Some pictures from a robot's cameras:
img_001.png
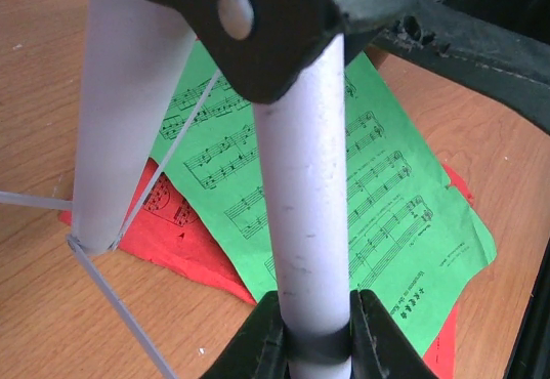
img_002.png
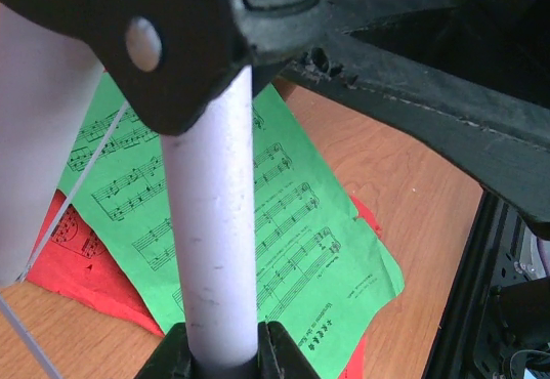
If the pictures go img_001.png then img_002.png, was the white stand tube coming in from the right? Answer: yes
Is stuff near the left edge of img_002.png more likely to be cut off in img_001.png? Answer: no
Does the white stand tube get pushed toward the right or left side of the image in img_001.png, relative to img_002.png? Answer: right
